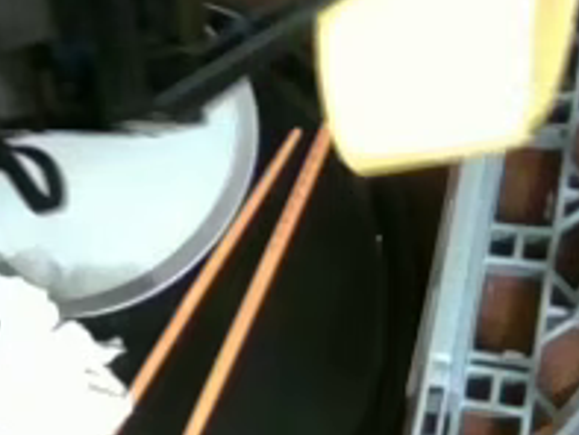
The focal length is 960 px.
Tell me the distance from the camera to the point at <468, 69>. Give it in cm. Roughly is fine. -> I'd estimate 28 centimetres.
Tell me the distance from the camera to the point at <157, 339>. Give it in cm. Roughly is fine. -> I'd estimate 49 centimetres.
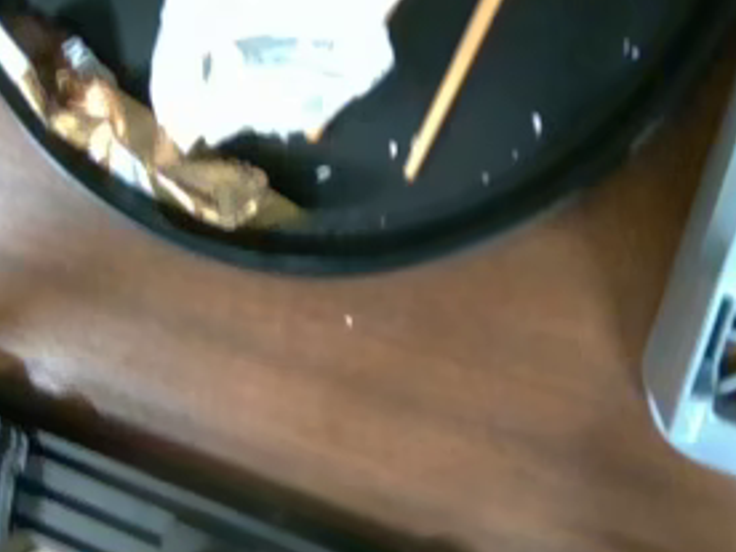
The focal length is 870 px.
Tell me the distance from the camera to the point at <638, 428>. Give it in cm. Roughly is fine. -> I'd estimate 35 centimetres.
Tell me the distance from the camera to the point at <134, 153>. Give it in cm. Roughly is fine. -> I'd estimate 36 centimetres.
